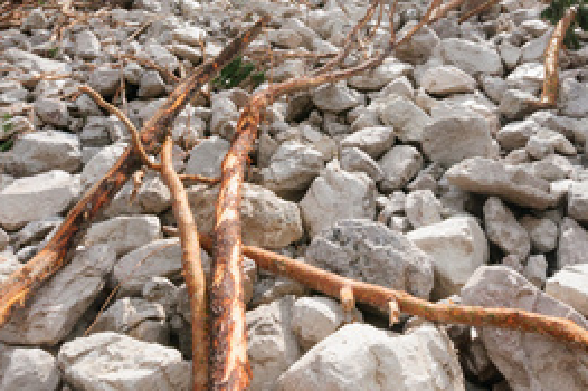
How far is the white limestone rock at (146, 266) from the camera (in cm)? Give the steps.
Edges: (111, 278), (181, 252)
Real span: about 28.3 cm
Span in pixels = sqrt((181 - 111)^2 + (278 - 252)^2) = 75 px
Focal length: about 480 px
Depth = focal length * real span / span in pixels = 480 * 28.3 / 75 = 181.1 cm
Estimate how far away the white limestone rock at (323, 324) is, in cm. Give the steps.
Edges: (300, 347), (360, 312)
Real span: about 22.5 cm
Span in pixels = sqrt((360 - 300)^2 + (347 - 312)^2) = 69 px
Depth = focal length * real span / span in pixels = 480 * 22.5 / 69 = 156.5 cm
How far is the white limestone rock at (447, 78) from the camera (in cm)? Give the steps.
Edges: (419, 81), (475, 81)
Real span: about 36.8 cm
Span in pixels = 475 - 419 = 56 px
Depth = focal length * real span / span in pixels = 480 * 36.8 / 56 = 315.4 cm
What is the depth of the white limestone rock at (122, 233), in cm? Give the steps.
Edges: (84, 246), (159, 220)
Real span: about 32.3 cm
Span in pixels = sqrt((159 - 84)^2 + (246 - 220)^2) = 79 px
Depth = focal length * real span / span in pixels = 480 * 32.3 / 79 = 196.3 cm
